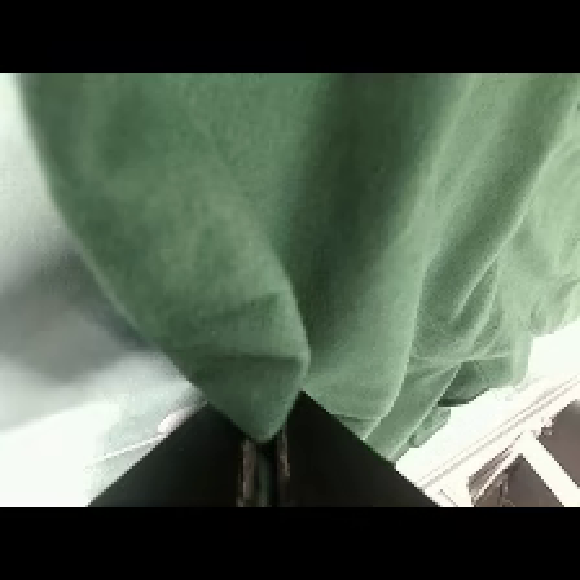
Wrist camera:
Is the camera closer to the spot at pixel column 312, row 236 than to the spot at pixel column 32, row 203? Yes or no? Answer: No.
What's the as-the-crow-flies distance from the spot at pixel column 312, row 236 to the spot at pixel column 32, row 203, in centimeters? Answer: About 6.0 centimetres.
